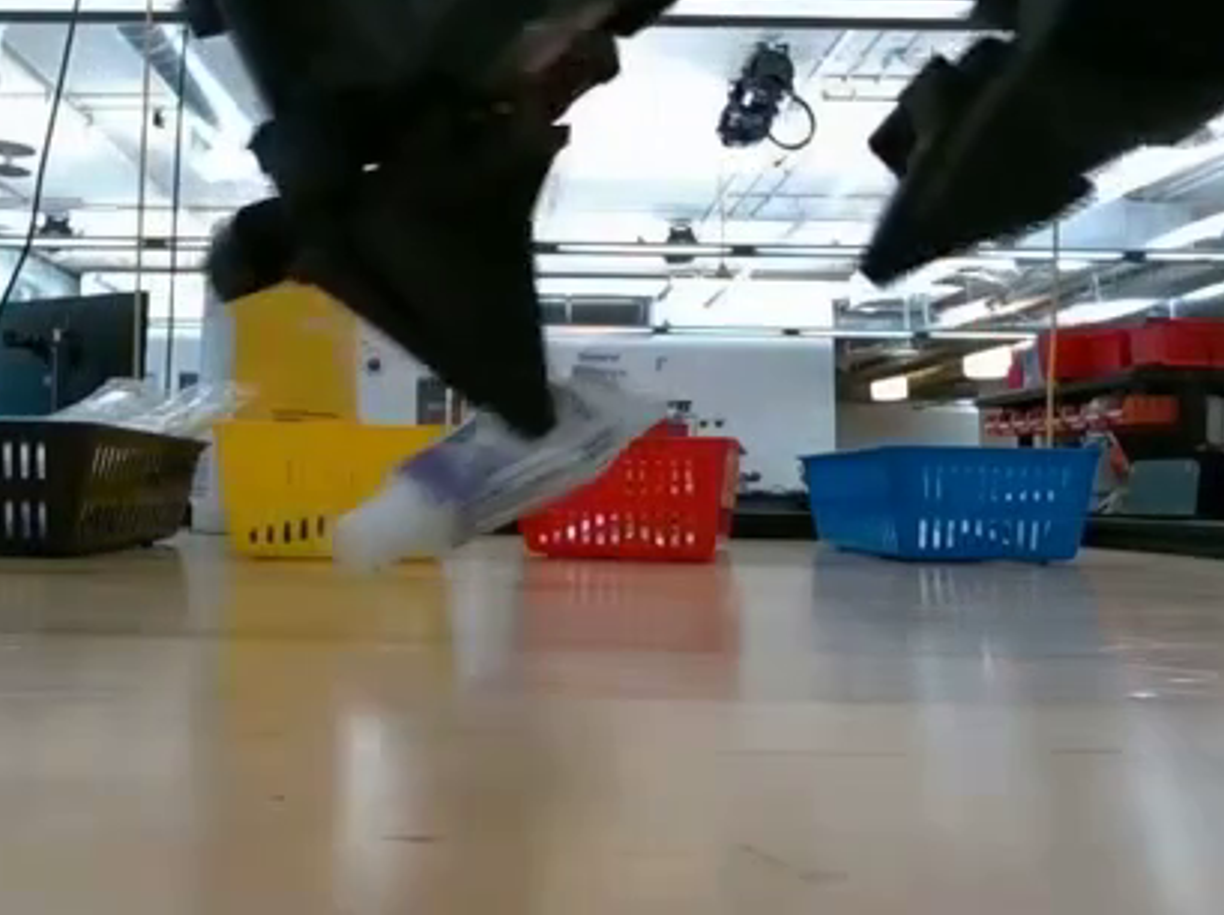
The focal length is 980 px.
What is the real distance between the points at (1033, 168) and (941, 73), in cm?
7.1
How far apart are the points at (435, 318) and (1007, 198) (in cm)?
13.6
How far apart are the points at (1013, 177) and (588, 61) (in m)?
0.121
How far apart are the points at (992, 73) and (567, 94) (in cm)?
12.4
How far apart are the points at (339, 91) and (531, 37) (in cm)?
5.2
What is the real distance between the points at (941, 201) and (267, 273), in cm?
20.4
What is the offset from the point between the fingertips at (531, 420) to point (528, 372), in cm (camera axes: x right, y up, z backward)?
-0.1, 1.3, 0.7
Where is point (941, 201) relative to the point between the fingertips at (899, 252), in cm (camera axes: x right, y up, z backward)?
0.2, 0.9, 1.9
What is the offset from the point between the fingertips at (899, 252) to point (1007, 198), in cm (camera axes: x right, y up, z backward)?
1.6, 1.0, 2.1
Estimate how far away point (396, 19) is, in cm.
19.7
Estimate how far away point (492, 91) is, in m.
0.232
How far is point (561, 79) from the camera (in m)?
0.297
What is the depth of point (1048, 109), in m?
0.223
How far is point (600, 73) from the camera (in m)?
0.296
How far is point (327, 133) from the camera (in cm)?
27.6
